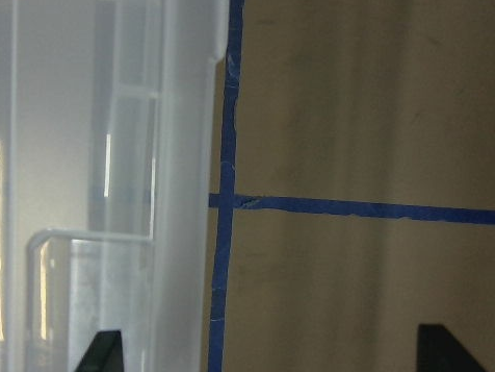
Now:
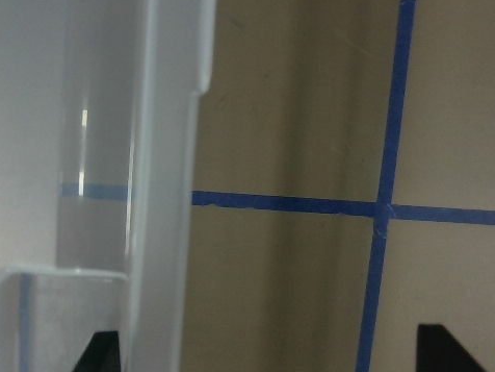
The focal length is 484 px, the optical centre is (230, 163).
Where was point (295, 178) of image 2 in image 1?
[487, 191]
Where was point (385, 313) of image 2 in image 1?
out of view
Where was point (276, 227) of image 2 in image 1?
[466, 239]
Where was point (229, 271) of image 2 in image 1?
[418, 283]
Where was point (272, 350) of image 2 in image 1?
hidden
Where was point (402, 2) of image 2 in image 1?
out of view
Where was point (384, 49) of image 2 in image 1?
out of view
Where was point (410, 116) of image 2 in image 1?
out of view
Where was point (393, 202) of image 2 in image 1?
out of view
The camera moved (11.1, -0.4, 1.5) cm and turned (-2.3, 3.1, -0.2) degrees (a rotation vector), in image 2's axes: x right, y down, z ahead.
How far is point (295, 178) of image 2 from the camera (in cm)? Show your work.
Same point in image 1: (487, 191)
Lens distortion: small
Without the rotation = (487, 191) rotated by (2.3, -3.1, 0.2) degrees = (454, 172)
Shift in x = 454 − 295 = 159 px
Pixels from centre = 454 − 230 = 224 px
Depth = (focal length × move right − pixels from centre × move ahead) / shift = (484 × 11.1 − 224 × 1.5) / 159 = (5372.4 − 336) / 159 = 5036.4 / 159 = 31.7 cm
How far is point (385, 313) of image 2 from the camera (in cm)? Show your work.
Same point in image 1: out of view, so can't triangulate
Depth by eye ≈ 33.5 cm
